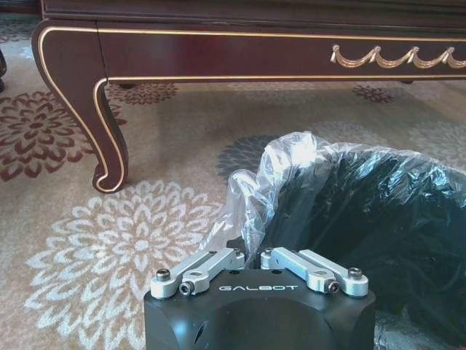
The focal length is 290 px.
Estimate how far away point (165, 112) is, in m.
1.145
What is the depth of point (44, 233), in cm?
66.0
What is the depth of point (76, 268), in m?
0.601
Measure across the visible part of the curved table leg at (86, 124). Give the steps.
Actual size ~ 40.8 cm
Edge pixels: (60, 21), (103, 191)
Size in pixels = sqrt((103 - 60)**2 + (191 - 21)**2) = 175 px
